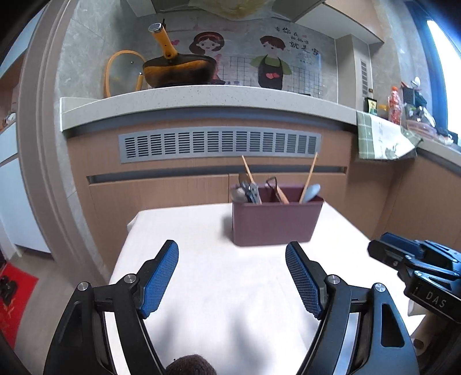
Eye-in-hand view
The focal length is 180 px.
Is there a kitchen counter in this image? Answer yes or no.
Yes
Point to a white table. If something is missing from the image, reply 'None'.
(x=218, y=283)
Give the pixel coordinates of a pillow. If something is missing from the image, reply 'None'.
None
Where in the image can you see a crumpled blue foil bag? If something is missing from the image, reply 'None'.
None
